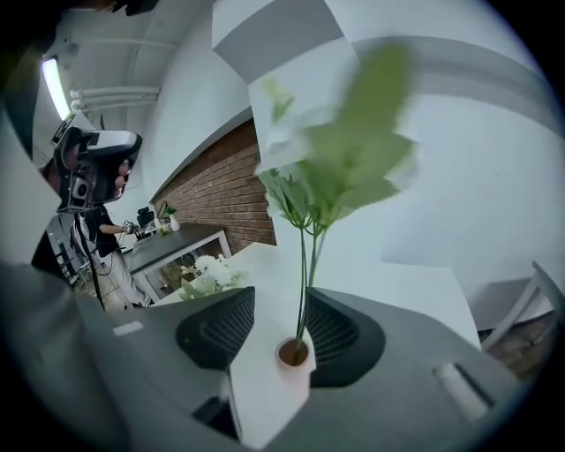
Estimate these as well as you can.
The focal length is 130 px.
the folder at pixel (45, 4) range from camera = Not in frame.
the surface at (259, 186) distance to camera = 29.0 inches.
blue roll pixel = Can't see any blue roll.
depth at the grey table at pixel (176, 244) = 35.1 inches.
